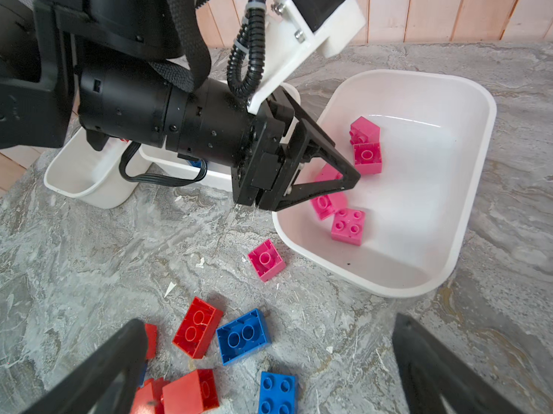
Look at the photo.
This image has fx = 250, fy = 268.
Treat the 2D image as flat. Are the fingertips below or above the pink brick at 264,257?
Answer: below
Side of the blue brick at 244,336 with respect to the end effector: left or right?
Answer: left
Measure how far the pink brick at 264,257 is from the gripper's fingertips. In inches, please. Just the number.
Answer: 7.8
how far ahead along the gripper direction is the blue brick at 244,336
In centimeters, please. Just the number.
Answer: 10.0
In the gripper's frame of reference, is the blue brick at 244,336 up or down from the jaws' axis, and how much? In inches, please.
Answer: down: 5.9
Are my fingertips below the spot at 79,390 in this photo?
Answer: no
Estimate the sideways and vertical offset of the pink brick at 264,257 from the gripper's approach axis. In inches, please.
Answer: right: 0.1, then down: 4.4
